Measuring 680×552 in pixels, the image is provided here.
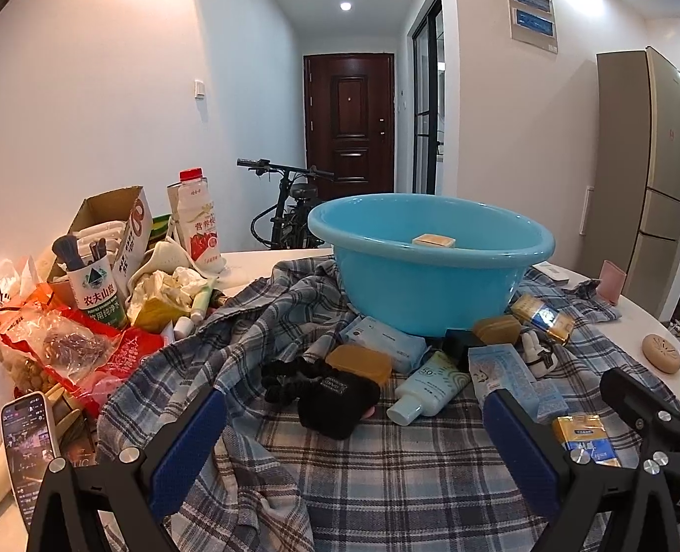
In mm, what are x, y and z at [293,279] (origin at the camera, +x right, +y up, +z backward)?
(-67, -4, -438)

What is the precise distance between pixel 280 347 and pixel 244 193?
5.657 feet

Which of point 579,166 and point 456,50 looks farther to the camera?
point 579,166

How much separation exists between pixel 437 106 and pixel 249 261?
232.1 cm

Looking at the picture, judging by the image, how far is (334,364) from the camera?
26.9 centimetres

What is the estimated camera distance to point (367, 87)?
344.4 centimetres

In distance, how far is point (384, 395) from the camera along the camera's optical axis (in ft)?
0.83

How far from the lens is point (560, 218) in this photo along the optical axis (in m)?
1.49

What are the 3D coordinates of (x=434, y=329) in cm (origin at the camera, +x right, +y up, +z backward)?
(9.8, -5.4, -30.1)

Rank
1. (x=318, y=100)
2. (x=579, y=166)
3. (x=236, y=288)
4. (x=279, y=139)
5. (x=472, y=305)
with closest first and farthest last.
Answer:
(x=472, y=305) < (x=236, y=288) < (x=579, y=166) < (x=279, y=139) < (x=318, y=100)

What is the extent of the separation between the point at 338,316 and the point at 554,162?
1.75 metres

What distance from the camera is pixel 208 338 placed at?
28.9 centimetres

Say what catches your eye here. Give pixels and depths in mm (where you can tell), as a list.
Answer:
- phone (29,447)
- plaid cloth (404,490): 170 mm
- milk bottle (200,223): 465 mm
- blue plastic basin (523,248)
- cardboard box (107,228): 388 mm
- sunscreen tube (429,386): 238 mm

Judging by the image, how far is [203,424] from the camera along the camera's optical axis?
0.274ft

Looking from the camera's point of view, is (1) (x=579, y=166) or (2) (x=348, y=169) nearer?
(1) (x=579, y=166)

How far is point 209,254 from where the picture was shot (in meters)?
0.49

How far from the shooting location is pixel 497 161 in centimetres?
140.4

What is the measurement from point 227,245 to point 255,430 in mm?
1547
